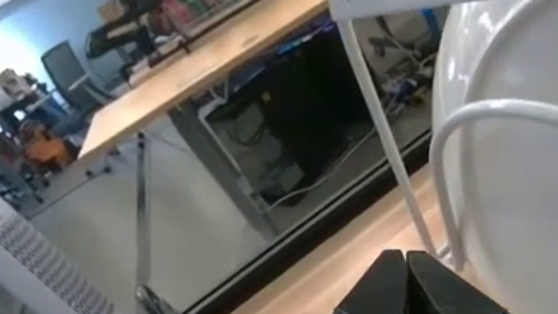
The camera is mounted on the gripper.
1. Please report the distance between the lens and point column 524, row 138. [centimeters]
15.6
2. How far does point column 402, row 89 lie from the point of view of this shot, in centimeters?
258.3
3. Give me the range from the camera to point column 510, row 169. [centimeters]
16.4
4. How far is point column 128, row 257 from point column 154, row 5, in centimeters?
142.1
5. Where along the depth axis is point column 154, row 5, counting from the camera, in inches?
108.0
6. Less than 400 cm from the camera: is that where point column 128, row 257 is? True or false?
true
